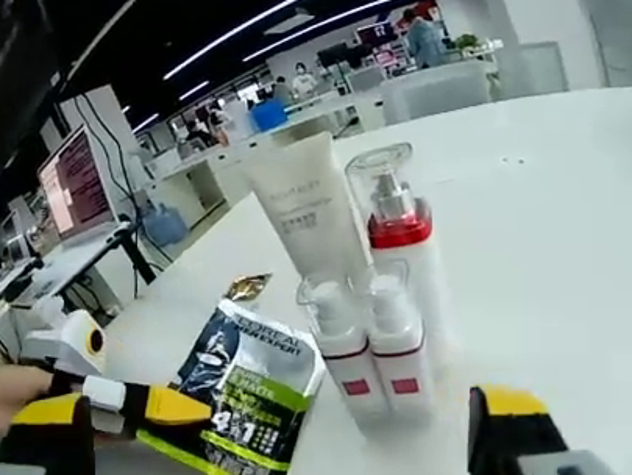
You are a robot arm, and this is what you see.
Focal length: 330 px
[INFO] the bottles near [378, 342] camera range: 0.16 meters
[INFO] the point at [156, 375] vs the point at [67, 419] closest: The point at [67, 419]
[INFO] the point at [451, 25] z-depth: 4.26 meters
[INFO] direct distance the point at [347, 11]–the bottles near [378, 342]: 5.90 meters
